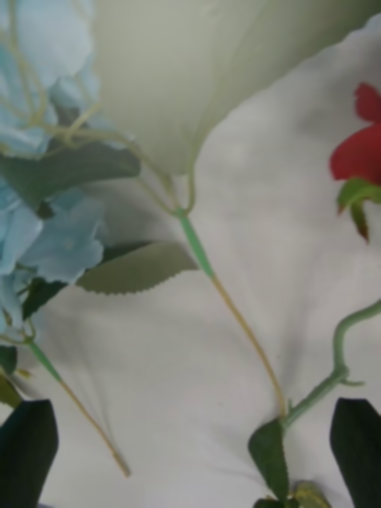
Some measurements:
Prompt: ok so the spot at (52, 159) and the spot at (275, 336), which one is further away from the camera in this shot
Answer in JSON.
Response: {"result": "spot at (275, 336)"}

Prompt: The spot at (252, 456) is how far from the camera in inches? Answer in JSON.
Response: {"result_in": 9.1}

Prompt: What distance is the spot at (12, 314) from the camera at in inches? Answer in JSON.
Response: {"result_in": 5.4}

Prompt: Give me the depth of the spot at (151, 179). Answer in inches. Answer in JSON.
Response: {"result_in": 6.3}

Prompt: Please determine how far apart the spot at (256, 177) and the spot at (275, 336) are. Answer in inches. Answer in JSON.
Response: {"result_in": 3.7}

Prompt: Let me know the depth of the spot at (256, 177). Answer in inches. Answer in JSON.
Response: {"result_in": 5.7}

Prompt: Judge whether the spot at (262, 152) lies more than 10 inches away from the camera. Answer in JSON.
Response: {"result": false}

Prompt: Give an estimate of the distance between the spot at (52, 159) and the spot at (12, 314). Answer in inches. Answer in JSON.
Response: {"result_in": 2.7}

